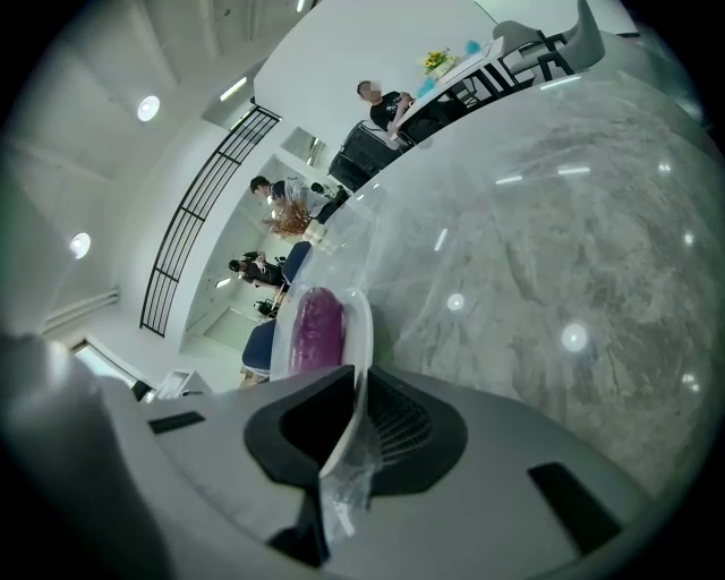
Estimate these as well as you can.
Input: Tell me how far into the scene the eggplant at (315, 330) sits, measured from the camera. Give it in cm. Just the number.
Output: 13.3
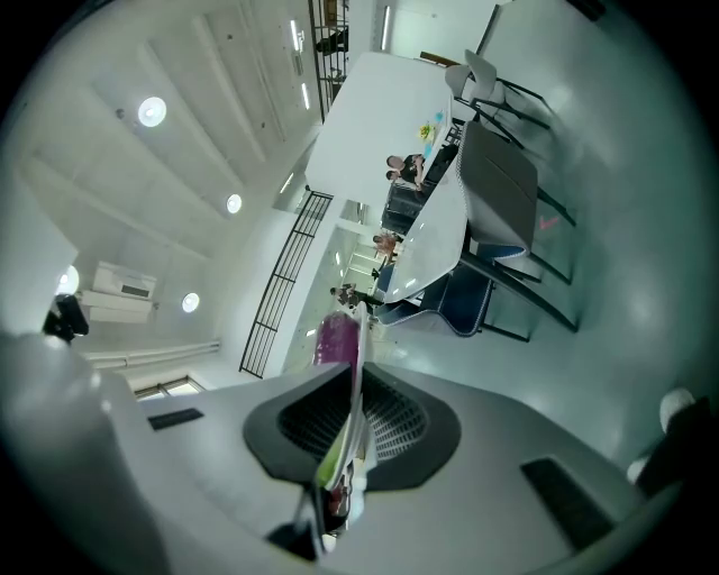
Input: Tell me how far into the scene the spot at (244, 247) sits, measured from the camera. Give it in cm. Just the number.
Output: 509.9
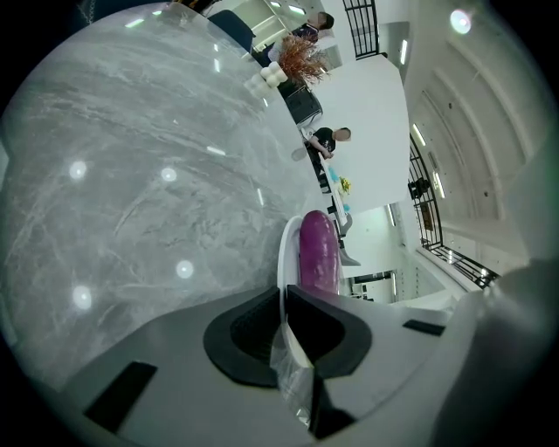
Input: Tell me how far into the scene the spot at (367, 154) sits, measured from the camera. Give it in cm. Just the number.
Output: 239.6
